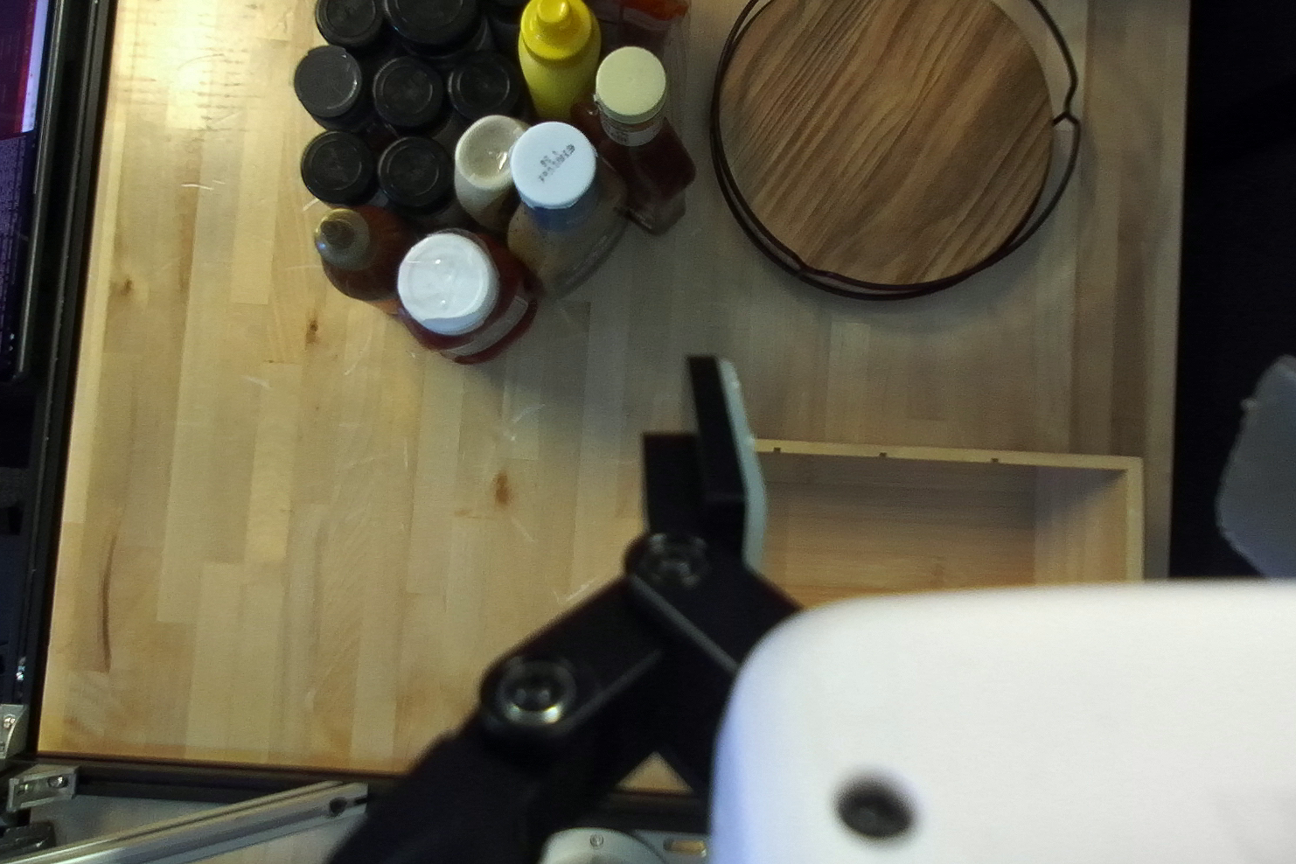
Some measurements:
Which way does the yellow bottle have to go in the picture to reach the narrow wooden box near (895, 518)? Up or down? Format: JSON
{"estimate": "down"}
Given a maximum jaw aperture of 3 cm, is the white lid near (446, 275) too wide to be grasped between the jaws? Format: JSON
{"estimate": true}
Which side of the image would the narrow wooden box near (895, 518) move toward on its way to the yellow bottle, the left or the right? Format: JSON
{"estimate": "left"}
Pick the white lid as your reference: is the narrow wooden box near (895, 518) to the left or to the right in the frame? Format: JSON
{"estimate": "right"}
